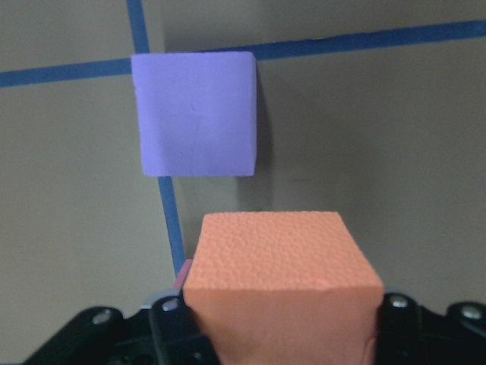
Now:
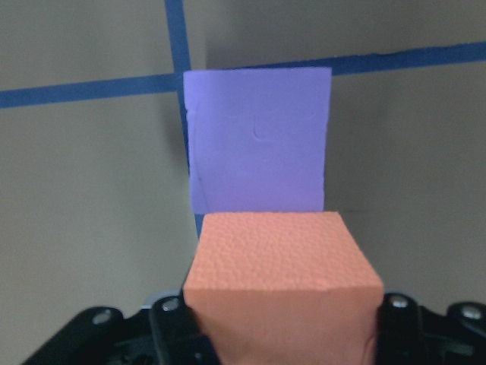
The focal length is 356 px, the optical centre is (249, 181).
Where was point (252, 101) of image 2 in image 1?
[185, 76]
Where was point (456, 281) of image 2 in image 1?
[398, 247]
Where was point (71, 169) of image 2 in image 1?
[50, 144]
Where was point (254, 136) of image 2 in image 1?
[188, 106]
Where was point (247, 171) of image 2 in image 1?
[185, 137]
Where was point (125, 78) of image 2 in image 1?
[94, 62]
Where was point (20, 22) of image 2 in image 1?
[3, 13]
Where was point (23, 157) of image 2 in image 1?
[9, 133]
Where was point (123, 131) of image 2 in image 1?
[94, 109]
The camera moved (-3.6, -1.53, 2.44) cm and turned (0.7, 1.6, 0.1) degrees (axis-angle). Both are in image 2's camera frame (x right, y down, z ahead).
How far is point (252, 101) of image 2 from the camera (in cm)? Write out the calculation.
Same point in image 1: (185, 76)
Lens distortion: small
Corrected for the turn = (185, 76) rotated by (-0.7, -1.6, -0.1) degrees = (175, 80)
Disparity in x = 175 - 252 = -77 px
Pixels from centre = 175 - 249 = -74 px
Depth = (focal length * move right - pixels from centre * move ahead) / disparity = (356 * (-3.6) - (-74) * 2.44) / (-77) = (-1281.6 - (-180.56)) / (-77) = -1101.04 / (-77) = 14.3 cm
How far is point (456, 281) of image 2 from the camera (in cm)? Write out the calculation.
Same point in image 1: (398, 247)
Lens distortion: small
Corrected for the turn = (398, 247) rotated by (-0.7, -1.6, -0.1) degrees = (387, 250)
Disparity in x = 387 - 456 = -69 px
Pixels from centre = 387 - 249 = 138 px
Depth = (focal length * move right - pixels from centre * move ahead) / disparity = (356 * (-3.6) - 138 * 2.44) / (-69) = (-1281.6 - 336.72) / (-69) = -1618.32 / (-69) = 23.5 cm
